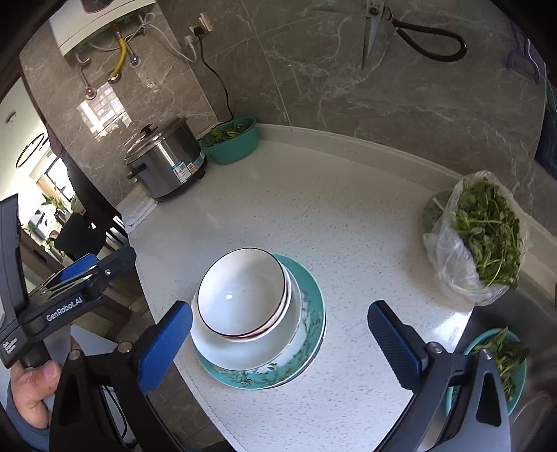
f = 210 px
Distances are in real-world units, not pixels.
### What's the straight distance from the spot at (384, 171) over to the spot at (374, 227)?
Approximately 16.7 cm

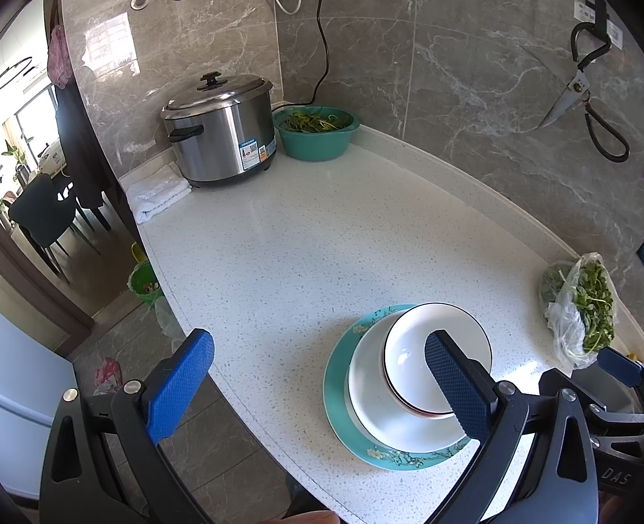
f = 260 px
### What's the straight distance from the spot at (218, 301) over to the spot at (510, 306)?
Approximately 45.9 cm

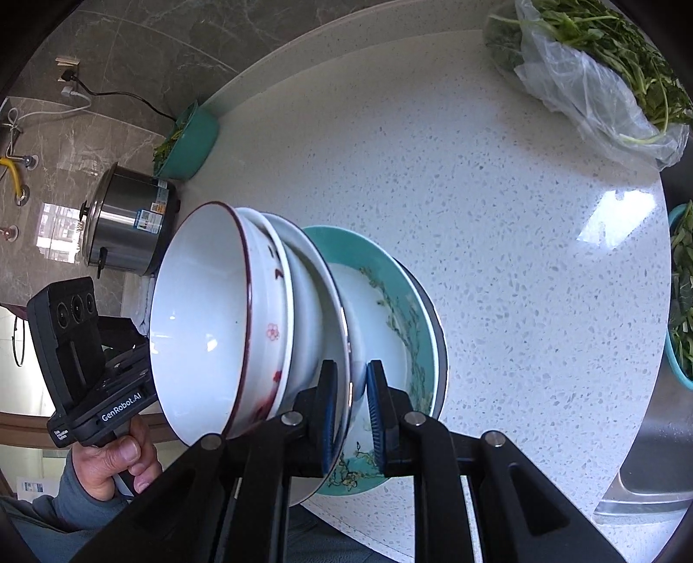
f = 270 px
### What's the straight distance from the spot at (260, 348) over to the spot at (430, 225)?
Approximately 15.3 cm

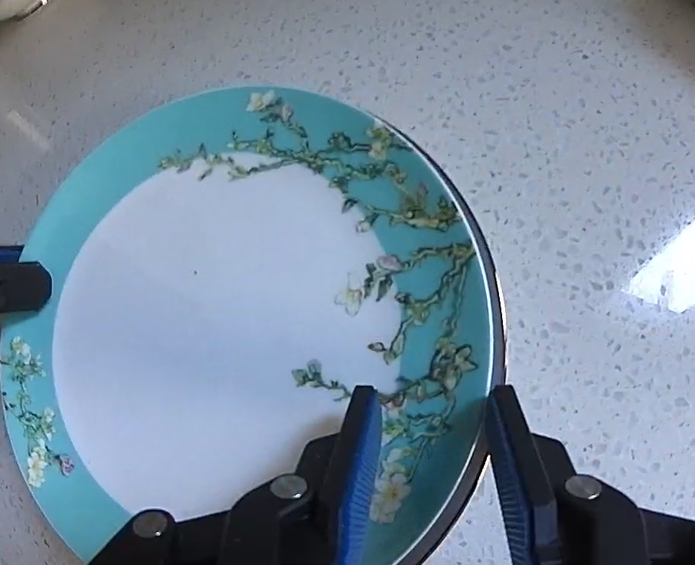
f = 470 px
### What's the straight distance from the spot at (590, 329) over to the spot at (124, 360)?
Approximately 16.2 cm

